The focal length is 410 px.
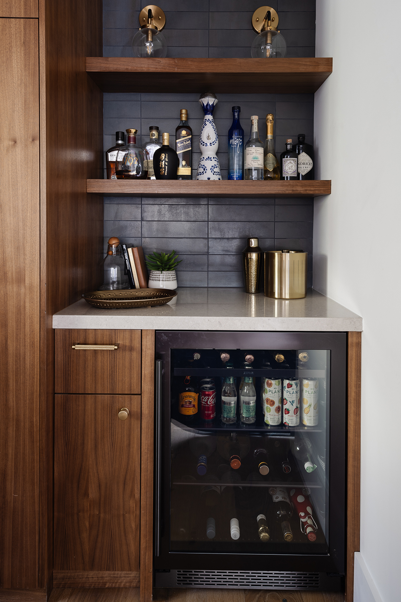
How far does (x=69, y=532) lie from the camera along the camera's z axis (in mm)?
1382

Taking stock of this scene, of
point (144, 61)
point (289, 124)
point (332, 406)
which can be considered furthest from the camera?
point (289, 124)

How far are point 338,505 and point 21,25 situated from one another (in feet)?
5.87

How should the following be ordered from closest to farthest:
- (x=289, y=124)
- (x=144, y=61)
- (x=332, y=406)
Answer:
(x=332, y=406) → (x=144, y=61) → (x=289, y=124)

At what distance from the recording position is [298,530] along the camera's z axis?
142 centimetres

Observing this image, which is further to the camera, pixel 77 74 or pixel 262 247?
pixel 262 247

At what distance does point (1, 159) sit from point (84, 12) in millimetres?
847

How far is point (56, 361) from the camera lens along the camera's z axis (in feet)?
4.45

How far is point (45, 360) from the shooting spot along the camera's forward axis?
1301 mm

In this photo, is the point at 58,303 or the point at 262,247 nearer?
the point at 58,303

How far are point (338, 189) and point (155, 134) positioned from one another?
85 cm

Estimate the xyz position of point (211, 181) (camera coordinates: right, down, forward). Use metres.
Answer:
(0.04, -0.49, 1.69)

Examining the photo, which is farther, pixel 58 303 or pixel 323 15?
pixel 323 15

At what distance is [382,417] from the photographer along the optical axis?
1168 mm

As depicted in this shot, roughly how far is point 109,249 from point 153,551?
118 centimetres

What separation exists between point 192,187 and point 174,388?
816 millimetres

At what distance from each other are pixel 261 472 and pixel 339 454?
0.27 metres

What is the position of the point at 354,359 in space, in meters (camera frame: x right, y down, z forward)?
(0.50, 0.19, 1.33)

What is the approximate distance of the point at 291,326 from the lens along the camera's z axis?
1.31 meters

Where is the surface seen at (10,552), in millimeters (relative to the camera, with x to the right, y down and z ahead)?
(-613, 808, 1327)

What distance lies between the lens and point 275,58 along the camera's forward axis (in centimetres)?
174

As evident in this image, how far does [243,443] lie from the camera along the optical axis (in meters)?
1.47

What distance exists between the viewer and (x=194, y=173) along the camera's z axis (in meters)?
2.02
